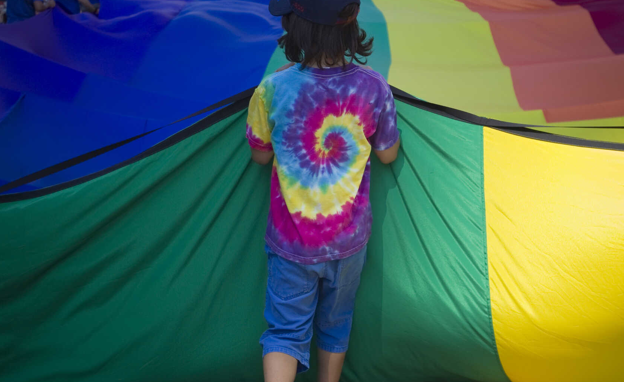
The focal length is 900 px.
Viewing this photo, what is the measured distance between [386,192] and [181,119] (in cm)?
82

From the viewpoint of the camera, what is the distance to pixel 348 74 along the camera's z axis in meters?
2.91

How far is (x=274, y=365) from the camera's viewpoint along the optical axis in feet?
9.76

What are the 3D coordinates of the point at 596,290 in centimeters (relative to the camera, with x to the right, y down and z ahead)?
(100, 35, 314)

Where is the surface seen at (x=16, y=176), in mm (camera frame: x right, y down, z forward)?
(-1270, -62, 3876)

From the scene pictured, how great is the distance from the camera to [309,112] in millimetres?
2879

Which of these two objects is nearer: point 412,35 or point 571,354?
point 571,354

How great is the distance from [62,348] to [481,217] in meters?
1.63

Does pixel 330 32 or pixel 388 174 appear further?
pixel 388 174

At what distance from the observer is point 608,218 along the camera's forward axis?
3.16 meters

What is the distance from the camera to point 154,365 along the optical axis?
10.9 ft

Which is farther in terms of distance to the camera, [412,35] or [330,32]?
[412,35]

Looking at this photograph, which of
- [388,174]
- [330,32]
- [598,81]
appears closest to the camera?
[330,32]

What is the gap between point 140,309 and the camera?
10.8ft

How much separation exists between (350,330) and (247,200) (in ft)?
2.03

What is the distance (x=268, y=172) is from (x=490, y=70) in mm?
3744

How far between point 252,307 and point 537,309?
105 centimetres

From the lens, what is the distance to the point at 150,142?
4329mm

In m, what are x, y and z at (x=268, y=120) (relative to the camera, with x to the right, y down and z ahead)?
(-0.14, -0.23, 2.94)

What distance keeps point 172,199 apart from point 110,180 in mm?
233

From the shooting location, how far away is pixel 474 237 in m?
3.36

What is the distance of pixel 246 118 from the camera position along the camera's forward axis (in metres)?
3.27

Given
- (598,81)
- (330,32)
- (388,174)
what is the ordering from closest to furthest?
1. (330,32)
2. (388,174)
3. (598,81)
